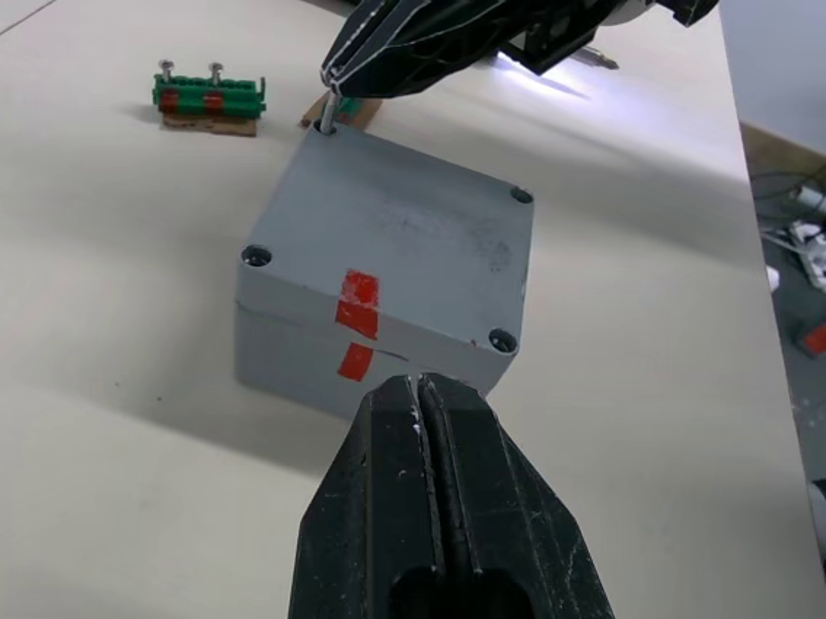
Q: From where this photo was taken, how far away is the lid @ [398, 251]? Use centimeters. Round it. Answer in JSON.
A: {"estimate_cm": 15}
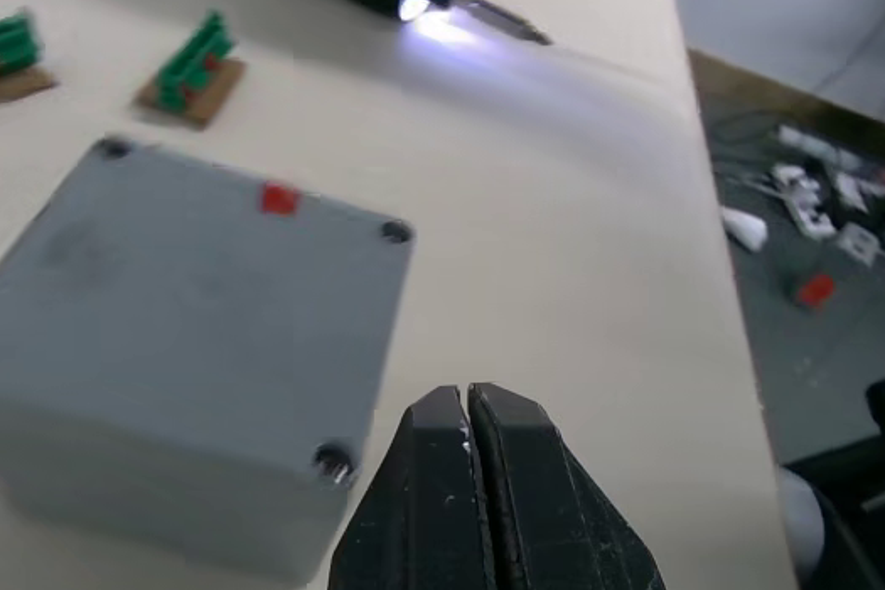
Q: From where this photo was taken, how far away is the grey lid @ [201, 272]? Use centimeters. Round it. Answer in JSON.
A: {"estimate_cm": 13}
